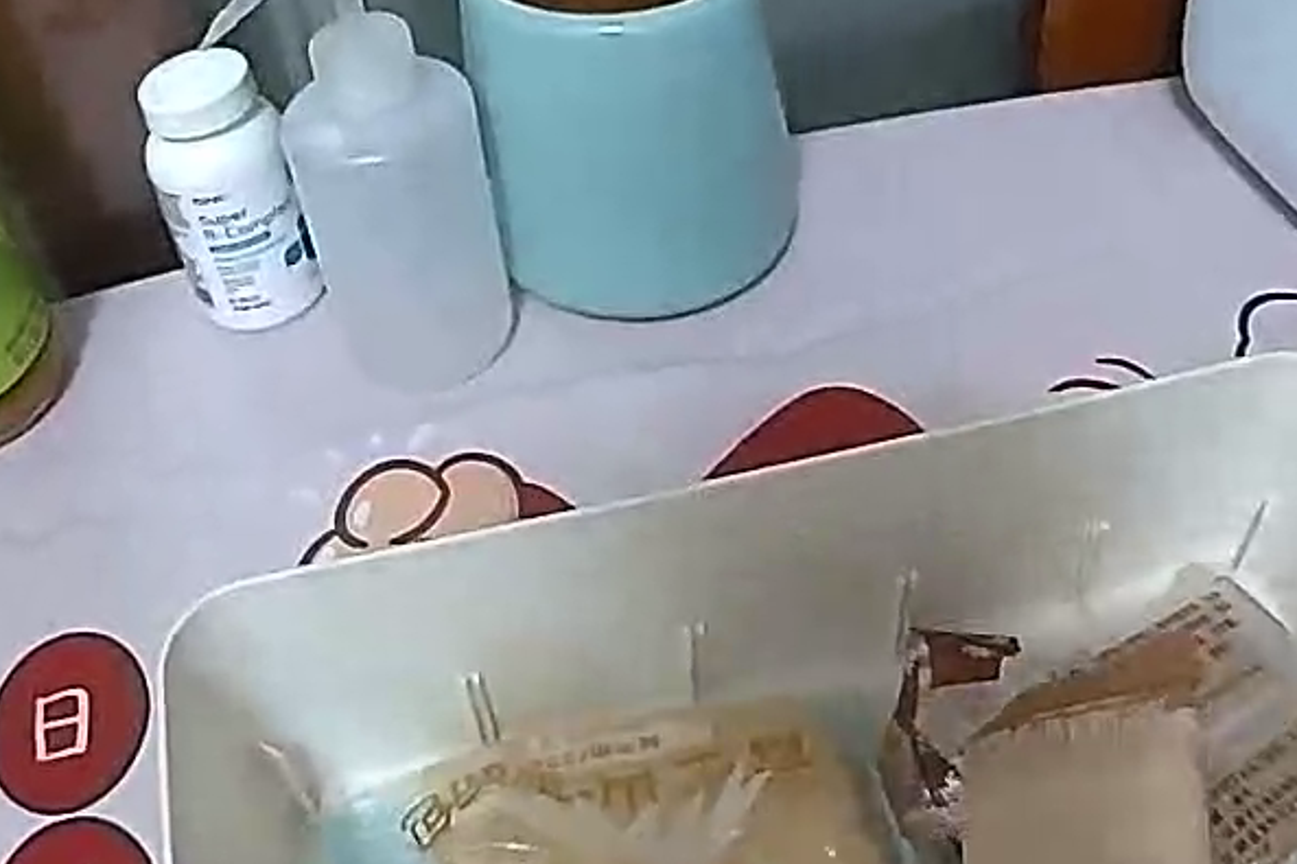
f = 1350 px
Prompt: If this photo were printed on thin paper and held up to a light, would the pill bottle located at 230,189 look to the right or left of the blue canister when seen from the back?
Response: Right

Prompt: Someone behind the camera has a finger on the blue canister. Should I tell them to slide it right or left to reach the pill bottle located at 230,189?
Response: Left

